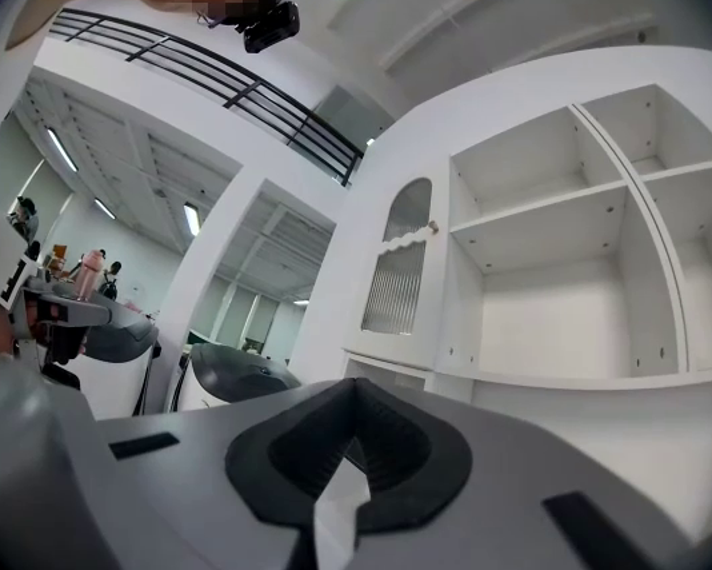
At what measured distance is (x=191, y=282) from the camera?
1.135 meters

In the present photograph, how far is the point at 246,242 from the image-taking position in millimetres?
3286

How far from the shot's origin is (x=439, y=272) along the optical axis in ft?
1.370

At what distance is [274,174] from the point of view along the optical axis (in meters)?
1.556

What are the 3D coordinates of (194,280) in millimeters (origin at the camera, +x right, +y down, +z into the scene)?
(-1095, -22, 1148)

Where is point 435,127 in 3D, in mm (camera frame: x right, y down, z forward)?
(602, -1186, 1228)

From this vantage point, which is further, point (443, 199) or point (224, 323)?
point (224, 323)

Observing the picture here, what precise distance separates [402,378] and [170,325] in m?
1.413

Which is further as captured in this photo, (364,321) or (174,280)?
(174,280)

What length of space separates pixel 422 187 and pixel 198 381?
1036 mm

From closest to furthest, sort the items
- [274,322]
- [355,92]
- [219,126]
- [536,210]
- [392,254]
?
[536,210], [392,254], [219,126], [355,92], [274,322]

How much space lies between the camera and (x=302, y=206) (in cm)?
179.4

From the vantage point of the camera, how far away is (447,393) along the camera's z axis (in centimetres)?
36.6

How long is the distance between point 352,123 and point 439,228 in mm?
4674

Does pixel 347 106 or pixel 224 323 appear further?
pixel 224 323

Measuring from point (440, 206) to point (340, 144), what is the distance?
255.5cm

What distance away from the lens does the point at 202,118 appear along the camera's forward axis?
1150 millimetres

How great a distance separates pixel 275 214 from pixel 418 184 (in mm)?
1974

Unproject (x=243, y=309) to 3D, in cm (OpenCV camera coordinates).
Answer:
(-387.0, 84.1, 638.9)

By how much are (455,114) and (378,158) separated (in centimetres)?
92.7

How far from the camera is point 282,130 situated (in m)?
1.837

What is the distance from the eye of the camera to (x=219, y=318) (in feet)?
19.143

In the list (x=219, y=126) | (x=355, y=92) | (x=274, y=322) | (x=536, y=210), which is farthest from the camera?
(x=274, y=322)
